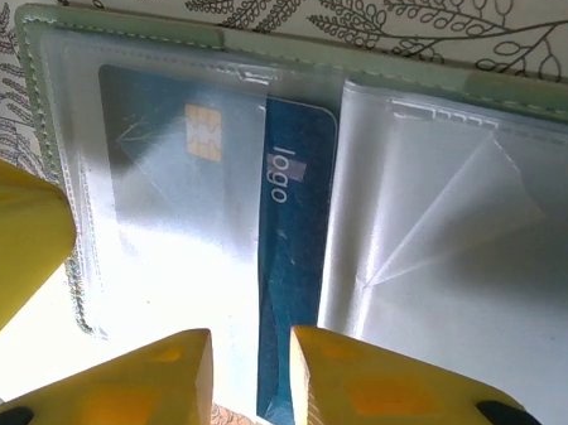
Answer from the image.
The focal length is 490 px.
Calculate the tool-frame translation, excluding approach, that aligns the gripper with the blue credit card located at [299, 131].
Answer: Right 0.3 inches, up 1.5 inches
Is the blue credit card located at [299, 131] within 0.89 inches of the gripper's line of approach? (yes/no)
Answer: No
